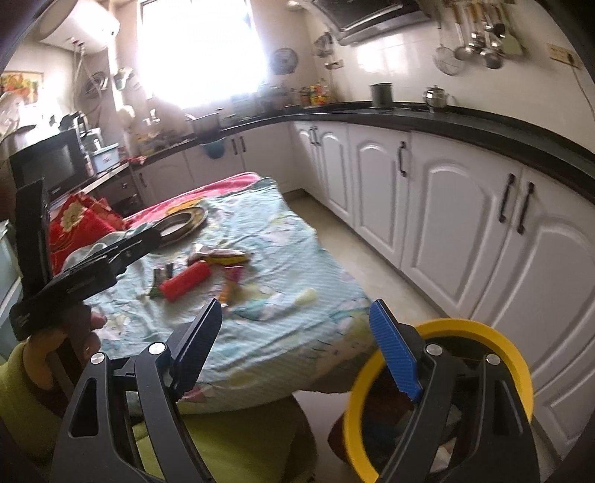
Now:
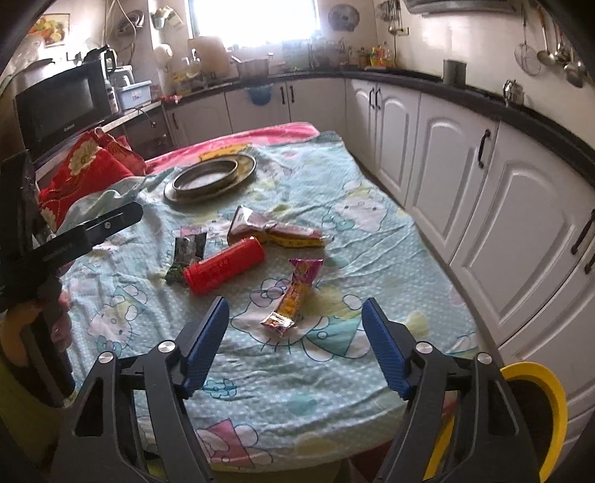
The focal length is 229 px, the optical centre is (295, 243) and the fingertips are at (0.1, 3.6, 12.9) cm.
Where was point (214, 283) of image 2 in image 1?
[179, 291]
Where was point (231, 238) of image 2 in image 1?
[189, 264]
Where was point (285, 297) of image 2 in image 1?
[221, 292]
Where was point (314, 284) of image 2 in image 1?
[240, 283]
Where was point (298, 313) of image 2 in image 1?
[230, 300]
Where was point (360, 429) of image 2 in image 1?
[269, 364]
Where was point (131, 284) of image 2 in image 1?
[125, 304]
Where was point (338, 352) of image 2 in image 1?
[254, 318]
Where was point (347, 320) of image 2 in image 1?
[260, 300]
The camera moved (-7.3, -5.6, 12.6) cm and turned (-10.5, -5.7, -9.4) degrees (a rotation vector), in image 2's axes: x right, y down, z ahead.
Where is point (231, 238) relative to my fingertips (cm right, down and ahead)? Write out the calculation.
Same point in image 1: (189, 264)
Lens distortion: small
With the camera's turn undone = (189, 264) rotated by (10.5, 5.7, 9.4) degrees = (216, 207)
Shift in y = 207 - 238 = -31 px
Pixels from centre = 207 - 243 = -36 px
Depth = (focal length × move down - pixels from centre × move ahead) / shift = (229 × (-5.6) - (-36) × 12.6) / (-31) = (-1282.4 - (-453.6)) / (-31) = -828.8 / (-31) = 26.7 cm
Right of the camera ≈ -7.6 cm
Down from the camera ≈ -0.6 cm
Offset = (right, down, depth) - fingertips = (-7.6, -0.6, 26.7) - (0.1, 3.6, 12.9) = (-7.7, -4.2, 13.8) cm
Would closing now pinch that exact spot? no
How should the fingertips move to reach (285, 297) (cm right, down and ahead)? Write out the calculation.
Same point in image 1: (221, 292)
Lens distortion: small
With the camera's turn undone = (221, 292) rotated by (10.5, 5.7, 9.4) degrees = (243, 238)
Shift in y = 238 - 297 = -59 px
Pixels from centre = 238 - 243 = -5 px
Depth = (focal length × move down - pixels from centre × move ahead) / shift = (229 × (-5.6) - (-5) × 12.6) / (-59) = (-1282.4 - (-63)) / (-59) = -1219.4 / (-59) = 20.7 cm
Right of the camera ≈ -1.0 cm
Down from the camera ≈ 5.0 cm
Offset = (right, down, depth) - fingertips = (-1.0, 5.0, 20.7) - (0.1, 3.6, 12.9) = (-1.1, 1.4, 7.8) cm
Would closing now pinch that exact spot? no
